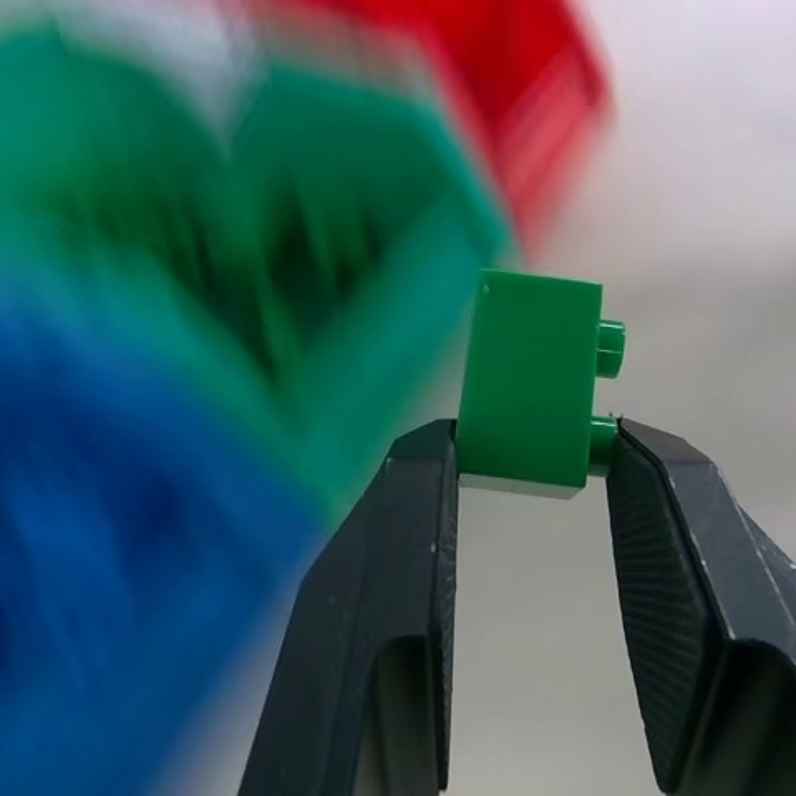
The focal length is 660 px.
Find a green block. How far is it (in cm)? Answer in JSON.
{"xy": [529, 407], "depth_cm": 9.2}
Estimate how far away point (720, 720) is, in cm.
6.1
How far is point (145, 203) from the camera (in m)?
0.218
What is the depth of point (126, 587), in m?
0.147
